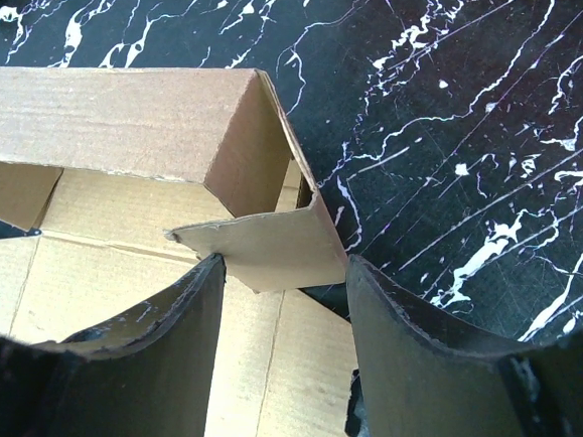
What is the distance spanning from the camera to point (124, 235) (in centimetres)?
23.5

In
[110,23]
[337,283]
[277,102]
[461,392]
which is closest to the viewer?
[461,392]

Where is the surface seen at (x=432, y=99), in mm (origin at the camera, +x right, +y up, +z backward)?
(74, 63, -207)

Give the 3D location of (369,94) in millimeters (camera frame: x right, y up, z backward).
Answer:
(43, 69, -217)

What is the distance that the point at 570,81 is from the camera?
0.626ft

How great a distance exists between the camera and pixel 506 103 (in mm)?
196

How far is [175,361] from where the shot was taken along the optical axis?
0.279 ft

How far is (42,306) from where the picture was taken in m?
0.24

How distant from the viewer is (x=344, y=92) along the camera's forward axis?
0.22m

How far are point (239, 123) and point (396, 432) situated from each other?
0.09 metres

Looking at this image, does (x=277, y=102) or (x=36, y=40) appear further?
(x=36, y=40)

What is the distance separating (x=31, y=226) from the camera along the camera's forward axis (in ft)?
0.82

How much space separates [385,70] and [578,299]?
146 mm

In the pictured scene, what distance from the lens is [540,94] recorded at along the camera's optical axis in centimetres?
19.3

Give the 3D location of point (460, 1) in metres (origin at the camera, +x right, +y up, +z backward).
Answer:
(0.094, 0.120, -0.216)

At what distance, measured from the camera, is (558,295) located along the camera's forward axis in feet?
0.56

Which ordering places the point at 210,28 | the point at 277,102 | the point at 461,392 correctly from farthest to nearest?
the point at 210,28 > the point at 277,102 > the point at 461,392

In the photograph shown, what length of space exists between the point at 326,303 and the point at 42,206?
194 millimetres

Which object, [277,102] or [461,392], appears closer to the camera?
[461,392]

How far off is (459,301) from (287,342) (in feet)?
0.28

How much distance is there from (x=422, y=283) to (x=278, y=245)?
0.283 feet

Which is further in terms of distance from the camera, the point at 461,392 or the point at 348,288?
the point at 348,288

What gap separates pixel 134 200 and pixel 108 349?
189 millimetres
